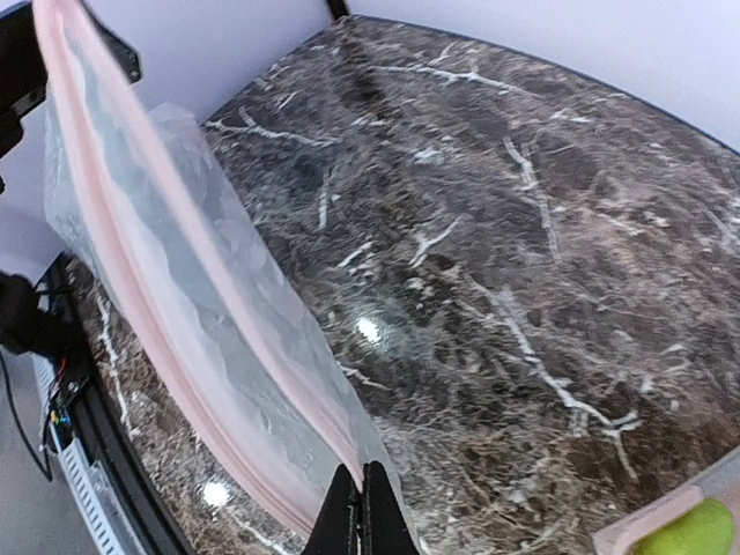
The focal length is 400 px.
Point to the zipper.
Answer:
(131, 280)

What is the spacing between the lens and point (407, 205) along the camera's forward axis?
0.398 metres

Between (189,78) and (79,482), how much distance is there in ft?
2.080

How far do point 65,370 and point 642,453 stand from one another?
64.9 cm

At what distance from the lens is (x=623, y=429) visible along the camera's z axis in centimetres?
24.4

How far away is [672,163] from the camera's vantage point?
32.8cm

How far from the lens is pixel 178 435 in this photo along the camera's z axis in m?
0.349

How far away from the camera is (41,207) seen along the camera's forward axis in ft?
1.670

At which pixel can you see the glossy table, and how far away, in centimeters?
[555,230], 33.8 centimeters

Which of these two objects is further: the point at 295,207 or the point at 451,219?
the point at 295,207

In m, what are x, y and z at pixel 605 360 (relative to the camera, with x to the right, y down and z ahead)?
(0.199, 0.066, 0.274)

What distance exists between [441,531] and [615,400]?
168mm

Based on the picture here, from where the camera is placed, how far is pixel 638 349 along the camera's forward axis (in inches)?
10.52

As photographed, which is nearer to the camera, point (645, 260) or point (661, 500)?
point (661, 500)

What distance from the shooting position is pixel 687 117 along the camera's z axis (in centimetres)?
35.6

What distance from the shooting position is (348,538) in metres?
0.062

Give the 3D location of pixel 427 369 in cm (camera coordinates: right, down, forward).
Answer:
(5.6, 7.5, 31.6)

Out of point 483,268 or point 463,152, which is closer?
point 483,268

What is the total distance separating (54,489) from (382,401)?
0.448m
